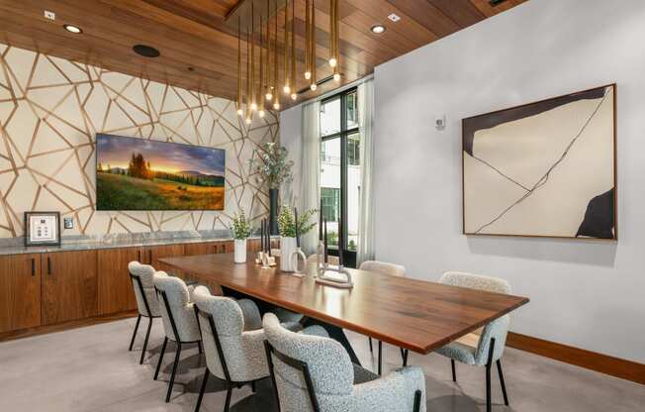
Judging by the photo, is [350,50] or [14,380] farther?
[350,50]

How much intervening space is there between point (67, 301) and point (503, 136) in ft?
16.0

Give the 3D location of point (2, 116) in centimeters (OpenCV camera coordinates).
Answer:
(-360, -101, 393)

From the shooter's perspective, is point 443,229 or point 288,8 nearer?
point 288,8

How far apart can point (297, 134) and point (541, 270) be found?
4.42 metres

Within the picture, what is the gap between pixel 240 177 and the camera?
6047 mm

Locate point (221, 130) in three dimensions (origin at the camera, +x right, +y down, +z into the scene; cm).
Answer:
(-168, -125, 578)

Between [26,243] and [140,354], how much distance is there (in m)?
2.12

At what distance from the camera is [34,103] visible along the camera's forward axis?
4.13 metres

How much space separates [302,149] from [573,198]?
4.17 metres

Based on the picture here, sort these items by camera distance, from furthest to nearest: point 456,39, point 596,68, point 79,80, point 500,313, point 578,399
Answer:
1. point 79,80
2. point 456,39
3. point 596,68
4. point 578,399
5. point 500,313

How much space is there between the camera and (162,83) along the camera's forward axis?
5.12 m

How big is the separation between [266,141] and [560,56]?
4.61m

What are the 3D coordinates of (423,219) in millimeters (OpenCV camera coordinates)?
(1161, 153, 4004)

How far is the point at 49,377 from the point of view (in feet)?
9.01

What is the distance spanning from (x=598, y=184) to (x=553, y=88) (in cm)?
92

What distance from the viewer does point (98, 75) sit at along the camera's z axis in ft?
15.0

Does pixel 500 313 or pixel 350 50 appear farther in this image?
pixel 350 50

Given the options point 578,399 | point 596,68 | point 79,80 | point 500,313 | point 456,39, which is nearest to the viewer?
point 500,313

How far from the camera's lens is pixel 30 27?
141 inches

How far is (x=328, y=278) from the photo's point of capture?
241 centimetres

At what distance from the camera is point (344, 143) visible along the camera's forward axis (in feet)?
17.9

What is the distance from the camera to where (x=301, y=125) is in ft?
20.3
